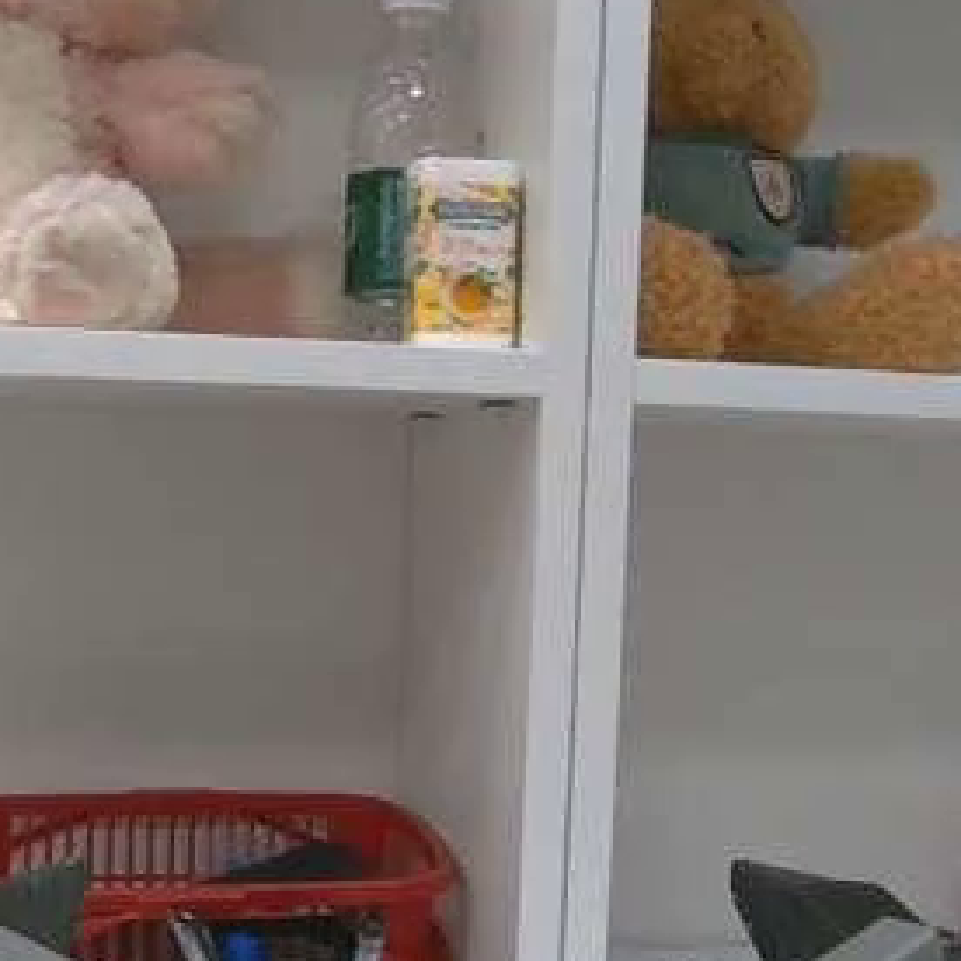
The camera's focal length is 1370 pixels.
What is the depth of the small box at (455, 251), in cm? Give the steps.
Physical size ~ 4.6 cm
Endpoints: (410, 250), (522, 253)
Apparent size = sqrt((522 - 410)**2 + (253 - 250)**2) = 112 px
Distance from the camera = focal length * physical size / apparent size = 1370 * 4.6 / 112 = 56.3 cm
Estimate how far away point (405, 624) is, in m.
0.770
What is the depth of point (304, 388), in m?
0.528
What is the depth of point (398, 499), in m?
0.772
